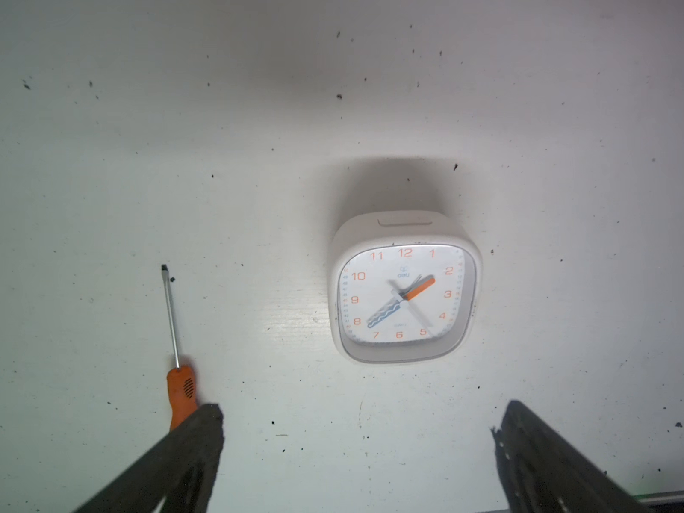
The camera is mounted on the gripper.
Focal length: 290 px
Q: How far past the fingertips, in the pointing direction, is the screwdriver at (180, 376)?
A: Looks like 8.6 cm.
Q: Relative to the TCP, is the screwdriver at (180, 376) off to the right? Write 1 for yes and 0 for no.
A: 0
Q: What lateral correction lines the TCP up with the alarm at (405, 259)?
A: Just about 2.6 cm to the right.
Q: What is the projected distance from the fingertips to the alarm at (405, 259) along the approach direction?
A: Around 8.9 cm forward.
